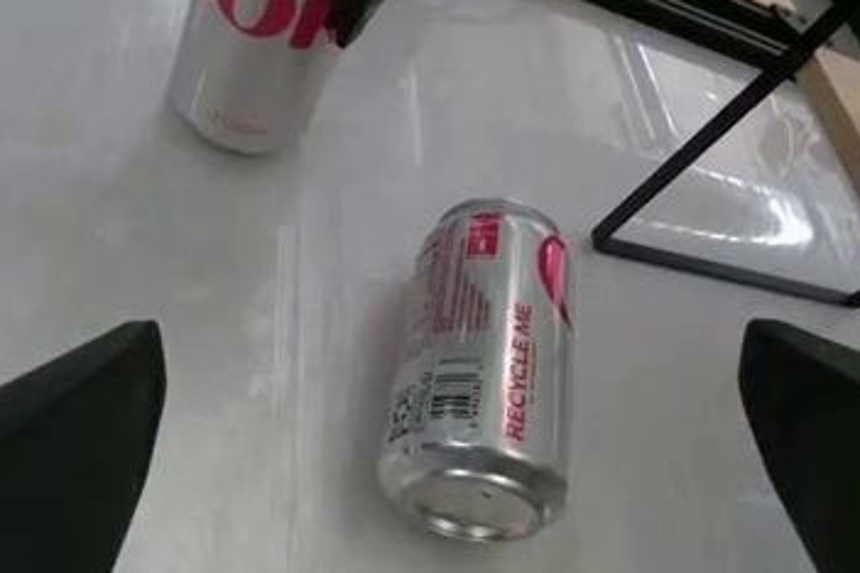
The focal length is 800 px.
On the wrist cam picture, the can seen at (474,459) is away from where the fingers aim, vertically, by 10 centimeters down.
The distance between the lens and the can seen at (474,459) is 25 centimeters.
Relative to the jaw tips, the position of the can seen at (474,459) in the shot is lower.
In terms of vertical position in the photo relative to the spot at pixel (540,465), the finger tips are further up.
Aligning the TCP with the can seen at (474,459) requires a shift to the right.
